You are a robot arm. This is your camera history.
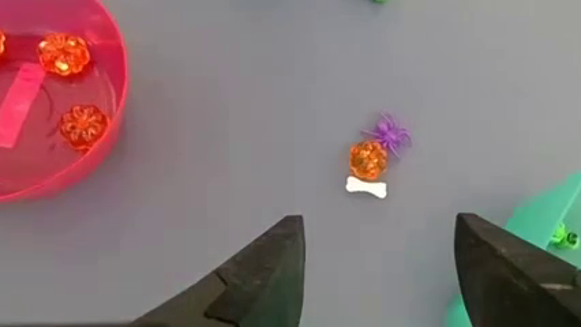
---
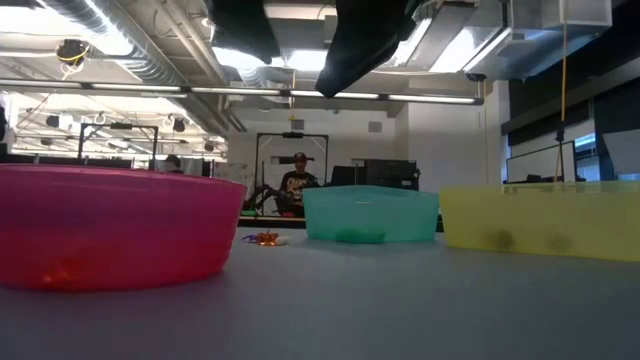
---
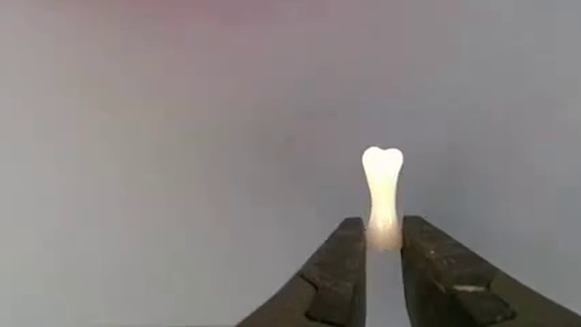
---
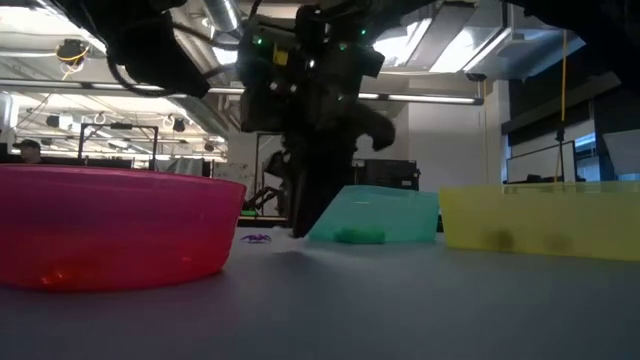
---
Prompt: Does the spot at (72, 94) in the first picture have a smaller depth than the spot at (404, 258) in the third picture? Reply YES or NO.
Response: NO

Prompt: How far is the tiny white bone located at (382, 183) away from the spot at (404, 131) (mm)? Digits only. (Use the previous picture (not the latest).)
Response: 19

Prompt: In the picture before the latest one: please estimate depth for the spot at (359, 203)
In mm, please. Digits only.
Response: 123

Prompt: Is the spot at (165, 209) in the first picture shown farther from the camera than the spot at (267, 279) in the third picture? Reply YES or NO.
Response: YES

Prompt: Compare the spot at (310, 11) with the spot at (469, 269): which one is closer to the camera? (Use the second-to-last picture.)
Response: spot at (469, 269)

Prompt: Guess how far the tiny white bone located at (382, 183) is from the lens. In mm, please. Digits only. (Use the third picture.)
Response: 109

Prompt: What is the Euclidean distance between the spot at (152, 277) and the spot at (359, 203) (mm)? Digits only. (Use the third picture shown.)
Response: 67

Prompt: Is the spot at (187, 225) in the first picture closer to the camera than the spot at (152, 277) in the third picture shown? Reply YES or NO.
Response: NO

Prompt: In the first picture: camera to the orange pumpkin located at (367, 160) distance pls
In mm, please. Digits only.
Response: 264

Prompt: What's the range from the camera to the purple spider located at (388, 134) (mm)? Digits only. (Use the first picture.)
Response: 276

